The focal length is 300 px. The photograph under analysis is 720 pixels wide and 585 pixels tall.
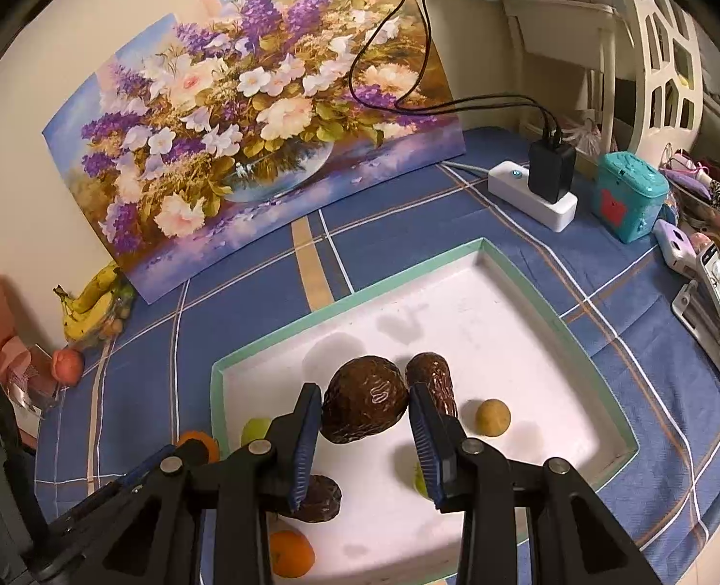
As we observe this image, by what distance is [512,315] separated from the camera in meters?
0.231

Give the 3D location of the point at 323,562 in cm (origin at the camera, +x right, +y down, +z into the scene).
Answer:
(-2.7, 19.3, 14.7)

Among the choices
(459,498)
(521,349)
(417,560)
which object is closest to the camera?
(459,498)

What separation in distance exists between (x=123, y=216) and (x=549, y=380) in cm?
55.3

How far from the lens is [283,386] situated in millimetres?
252

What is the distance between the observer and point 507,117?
460 millimetres

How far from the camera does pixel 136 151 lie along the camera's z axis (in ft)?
0.955

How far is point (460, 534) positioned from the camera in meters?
0.140

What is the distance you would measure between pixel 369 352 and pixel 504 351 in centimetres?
11.4

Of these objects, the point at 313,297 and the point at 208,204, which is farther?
the point at 208,204

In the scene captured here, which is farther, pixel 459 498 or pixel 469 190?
pixel 469 190

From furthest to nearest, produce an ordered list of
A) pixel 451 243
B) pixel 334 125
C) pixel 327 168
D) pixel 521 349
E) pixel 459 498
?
pixel 327 168 > pixel 334 125 > pixel 451 243 > pixel 521 349 > pixel 459 498

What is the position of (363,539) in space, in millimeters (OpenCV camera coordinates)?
(2, 171, 154)

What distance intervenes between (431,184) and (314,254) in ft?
0.610

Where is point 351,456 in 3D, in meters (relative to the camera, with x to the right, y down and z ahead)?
(-0.006, 0.122, 0.197)

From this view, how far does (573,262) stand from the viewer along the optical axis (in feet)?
0.793

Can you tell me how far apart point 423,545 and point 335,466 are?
0.296ft

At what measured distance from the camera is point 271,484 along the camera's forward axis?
0.063m

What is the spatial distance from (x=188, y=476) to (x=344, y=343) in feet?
0.674

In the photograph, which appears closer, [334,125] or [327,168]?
[334,125]

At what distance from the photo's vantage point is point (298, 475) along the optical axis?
6.9 cm

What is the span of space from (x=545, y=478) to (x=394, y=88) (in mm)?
434

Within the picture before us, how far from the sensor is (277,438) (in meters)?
0.080
